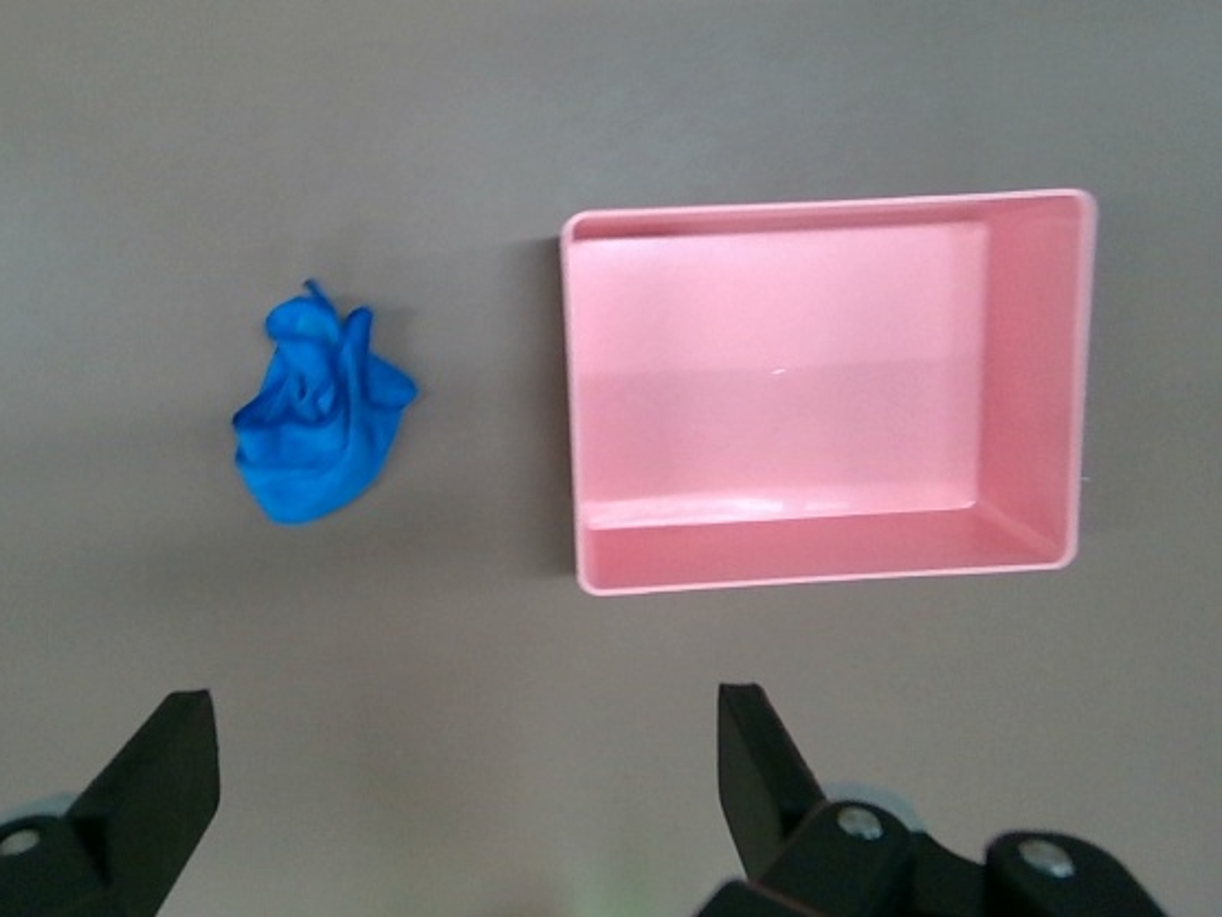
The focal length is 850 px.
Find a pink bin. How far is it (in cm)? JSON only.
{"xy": [816, 392], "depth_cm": 62.4}
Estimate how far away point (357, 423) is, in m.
0.587
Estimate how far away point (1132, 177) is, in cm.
59.8
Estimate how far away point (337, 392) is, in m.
0.586
